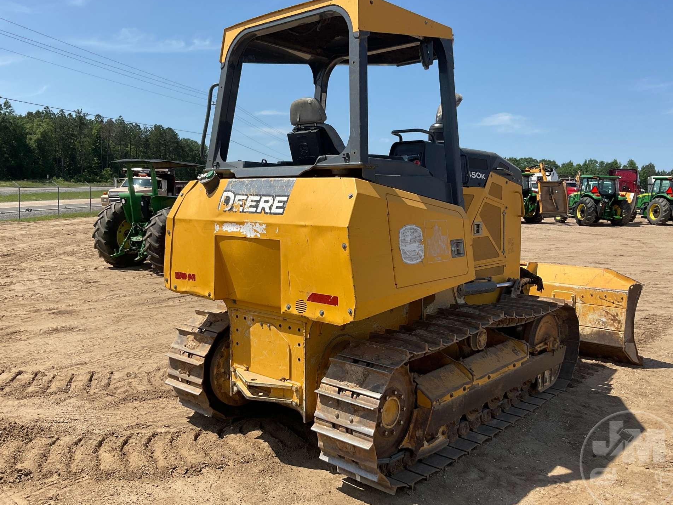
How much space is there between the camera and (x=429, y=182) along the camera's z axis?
4099 millimetres

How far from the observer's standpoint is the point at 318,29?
418 centimetres

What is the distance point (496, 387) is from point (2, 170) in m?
70.9

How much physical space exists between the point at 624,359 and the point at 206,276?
5183mm

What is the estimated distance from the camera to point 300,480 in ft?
12.4

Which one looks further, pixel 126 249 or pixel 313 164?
pixel 126 249

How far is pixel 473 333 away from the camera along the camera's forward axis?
418 cm

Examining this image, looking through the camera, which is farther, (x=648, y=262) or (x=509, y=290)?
(x=648, y=262)

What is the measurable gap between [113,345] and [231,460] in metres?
3.51

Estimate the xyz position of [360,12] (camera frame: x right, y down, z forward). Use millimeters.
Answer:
(155, -1519, 3407)

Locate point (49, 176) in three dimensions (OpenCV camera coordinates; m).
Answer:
(-37.10, -9.87, 69.20)

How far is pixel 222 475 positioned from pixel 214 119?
8.95 feet

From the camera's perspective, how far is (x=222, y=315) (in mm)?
4641

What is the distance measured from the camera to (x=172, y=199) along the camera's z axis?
42.5 feet

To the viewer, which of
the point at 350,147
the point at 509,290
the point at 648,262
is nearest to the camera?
the point at 350,147

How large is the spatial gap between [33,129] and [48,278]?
72.2 meters

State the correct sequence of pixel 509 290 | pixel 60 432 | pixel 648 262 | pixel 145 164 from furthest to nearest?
1. pixel 648 262
2. pixel 145 164
3. pixel 509 290
4. pixel 60 432

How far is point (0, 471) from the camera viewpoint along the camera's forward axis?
12.4 feet

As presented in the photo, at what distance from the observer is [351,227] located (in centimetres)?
313

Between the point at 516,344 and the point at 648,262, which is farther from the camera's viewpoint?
the point at 648,262

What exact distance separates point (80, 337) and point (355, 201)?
5.57 metres

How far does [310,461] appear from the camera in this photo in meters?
4.04

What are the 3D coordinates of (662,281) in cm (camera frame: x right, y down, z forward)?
(723, 64, 1200)
